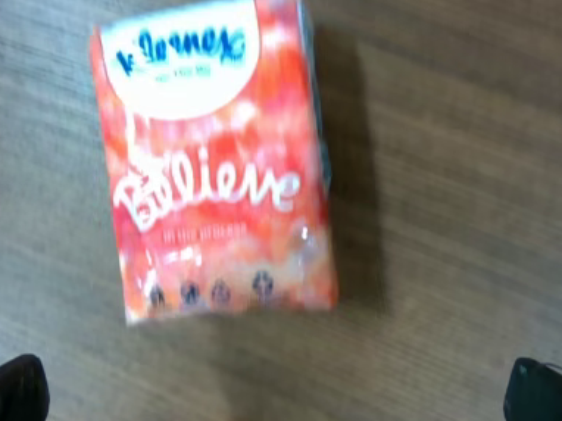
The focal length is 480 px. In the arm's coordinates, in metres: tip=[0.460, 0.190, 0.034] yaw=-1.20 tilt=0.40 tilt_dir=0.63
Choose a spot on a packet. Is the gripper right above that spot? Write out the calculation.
Packet: at (203, 65)
Where the gripper would land: (292, 320)
Offset right in the image: about -0.018 m
Offset up in the image: about 0.066 m
Image right, in the arm's axes = (cos(yaw), sin(yaw)) = (cos(-1.20), sin(-1.20)) = (0.362, -0.932)
Image up, in the arm's axes = (-sin(yaw), cos(yaw)) = (0.932, 0.362)
Move = offset right * image right + offset up * image up = -0.018 * (0.362, -0.932) + 0.066 * (0.932, 0.362) = (0.055, 0.041) m
Goal = tip + move = (0.460, 0.190) + (0.055, 0.041) = (0.515, 0.231) m
Distance to move = sqrt(0.055^2 + 0.041^2) = 0.069 m
Lined up (within 0.02 m)? 0.069 >= 0.02, so no
